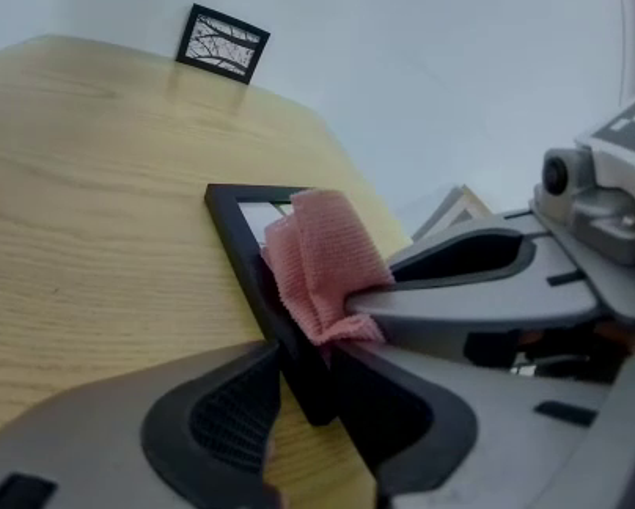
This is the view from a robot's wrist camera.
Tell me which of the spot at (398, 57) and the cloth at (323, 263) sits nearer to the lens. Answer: Looks like the cloth at (323, 263).
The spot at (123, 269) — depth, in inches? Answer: Depth: 3.8 inches.
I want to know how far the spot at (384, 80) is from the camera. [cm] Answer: Somewhere near 47.4 centimeters.
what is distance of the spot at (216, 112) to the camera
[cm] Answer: Somewhere near 24.6 centimeters.
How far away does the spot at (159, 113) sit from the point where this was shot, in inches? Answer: 7.3 inches or so.
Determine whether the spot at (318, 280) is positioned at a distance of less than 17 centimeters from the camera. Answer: yes
